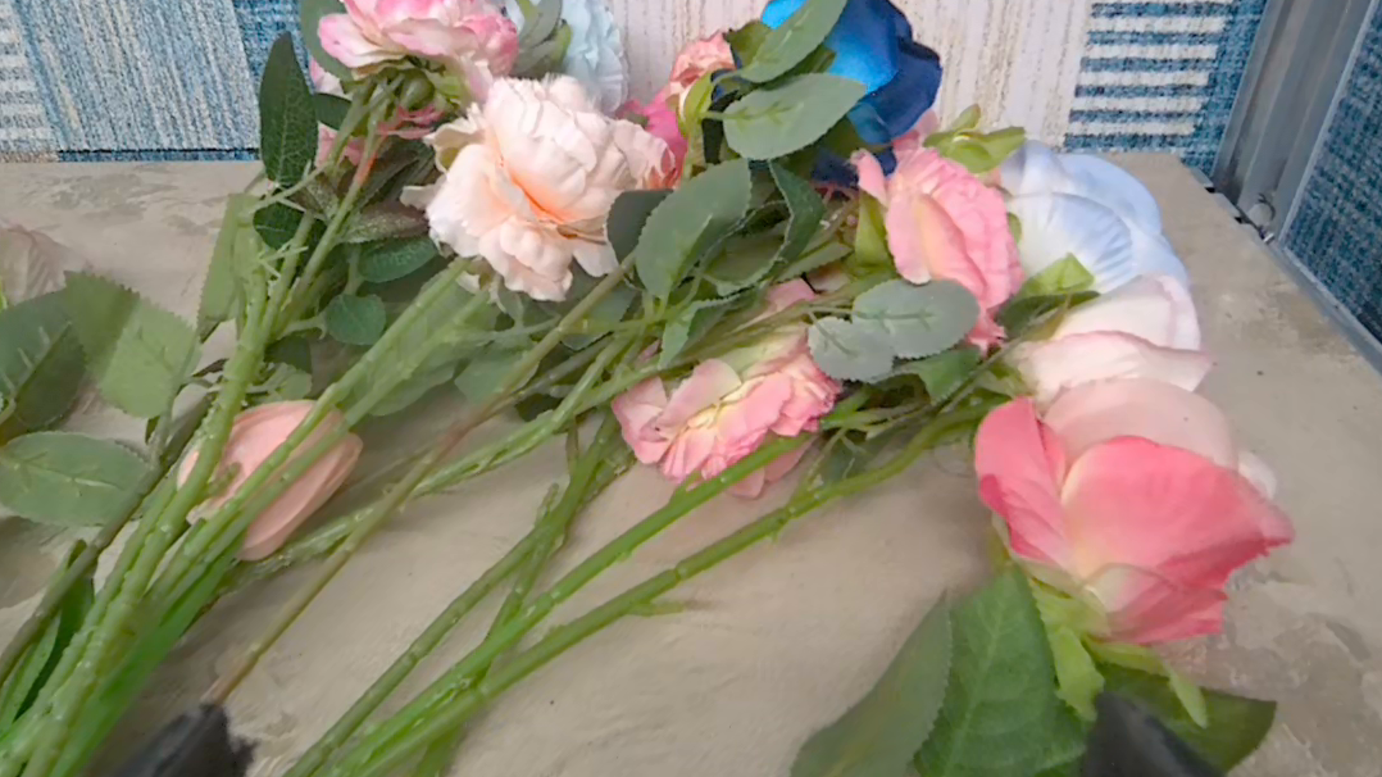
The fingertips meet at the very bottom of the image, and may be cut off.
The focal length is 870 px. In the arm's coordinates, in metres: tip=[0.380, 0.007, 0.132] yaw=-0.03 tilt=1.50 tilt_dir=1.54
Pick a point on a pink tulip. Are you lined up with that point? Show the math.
Pink tulip: at (1115, 481)
Where the gripper would land if it went straight down: below the picture
Offset right in the picture ≈ 0.114 m
Offset up in the picture ≈ 0.103 m
Picture right, in the arm's axes = (cos(yaw), sin(yaw)) = (cos(-0.03), sin(-0.03)) = (1.000, -0.030)
Picture up, in the arm's axes = (-sin(yaw), cos(yaw)) = (0.030, 1.000)
Move = offset right * picture right + offset up * picture up = 0.114 * (1.000, -0.030) + 0.103 * (0.030, 1.000) = (0.117, 0.100) m
Target = tip + move = (0.380, 0.007) + (0.117, 0.100) = (0.497, 0.107) m
Distance to move = sqrt(0.117^2 + 0.100^2) = 0.154 m
Lined up (within 0.02 m)? 0.154 >= 0.02, so no
